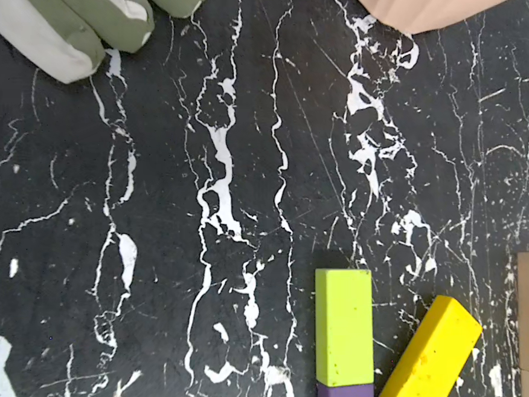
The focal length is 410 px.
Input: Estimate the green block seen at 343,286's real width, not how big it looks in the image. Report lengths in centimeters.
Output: 3.3 centimeters
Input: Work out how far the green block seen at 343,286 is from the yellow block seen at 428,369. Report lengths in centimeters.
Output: 7.4 centimeters
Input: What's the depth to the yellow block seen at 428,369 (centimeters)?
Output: 24.5 centimeters
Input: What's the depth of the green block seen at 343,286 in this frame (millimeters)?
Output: 234 millimeters
